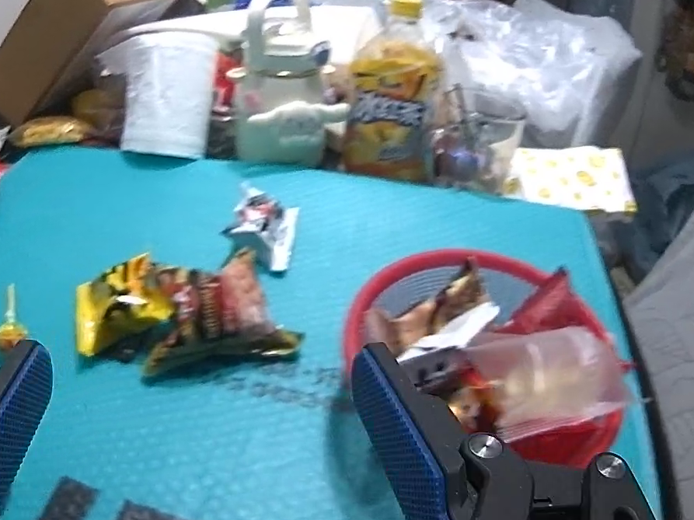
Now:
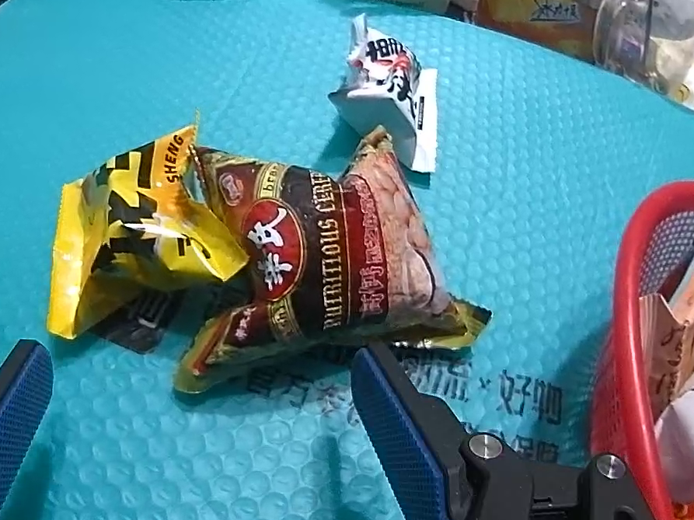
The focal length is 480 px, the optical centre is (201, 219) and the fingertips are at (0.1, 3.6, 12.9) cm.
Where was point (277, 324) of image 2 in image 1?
[186, 335]
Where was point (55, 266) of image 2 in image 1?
[78, 324]
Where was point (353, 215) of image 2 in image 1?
[219, 287]
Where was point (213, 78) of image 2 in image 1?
[159, 222]
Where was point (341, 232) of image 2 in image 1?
[212, 294]
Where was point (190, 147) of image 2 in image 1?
[147, 262]
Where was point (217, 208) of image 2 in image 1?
[160, 289]
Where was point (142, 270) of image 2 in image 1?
[126, 318]
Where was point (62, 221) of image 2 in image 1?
[79, 303]
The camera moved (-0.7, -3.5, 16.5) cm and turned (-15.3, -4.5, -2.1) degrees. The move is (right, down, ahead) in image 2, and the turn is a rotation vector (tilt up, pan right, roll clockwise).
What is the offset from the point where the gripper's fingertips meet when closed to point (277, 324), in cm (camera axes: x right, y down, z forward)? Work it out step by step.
Match in image 1: (186, 335)
Lens distortion: small
Without the rotation = (186, 335) rotated by (15.3, 4.5, 2.1) degrees = (222, 205)
Disparity in y = 205 - 324 = -119 px
Pixels from centre = 205 - 219 = -14 px
Depth = (focal length * move down - pixels from centre * move ahead) / disparity = (480 * (-3.5) - (-14) * 16.5) / (-119) = (-1680 - (-231)) / (-119) = -1449 / (-119) = 12.2 cm
Right of the camera = (x - centre x) * depth / focal length = (277 - 201) * 12.2 / 480 = 1.9 cm
Down from the camera = (y - centre y) * depth / focal length = (324 - 219) * 12.2 / 480 = 2.7 cm
Offset = (right, down, depth) - fingertips = (1.9, 2.7, 12.2) - (0.1, 3.6, 12.9) = (1.8, -0.9, -0.7) cm
If I closed now, would that point be between the fingertips? maybe
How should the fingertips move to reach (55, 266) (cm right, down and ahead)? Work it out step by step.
Match in image 1: (78, 324)
Lens distortion: small
Without the rotation = (78, 324) rotated by (15.3, 4.5, 2.1) degrees = (118, 190)
Disparity in y = 190 - 266 = -76 px
Pixels from centre = 190 - 219 = -29 px
Depth = (focal length * move down - pixels from centre * move ahead) / disparity = (480 * (-3.5) - (-29) * 16.5) / (-76) = (-1680 - (-478.5)) / (-76) = -1201.5 / (-76) = 15.8 cm
Right of the camera: about -5.0 cm
Down from the camera: about 1.6 cm
Offset = (right, down, depth) - fingertips = (-5.0, 1.6, 15.8) - (0.1, 3.6, 12.9) = (-5.1, -2.0, 2.9) cm
If I closed now, would that point be between the fingertips? no
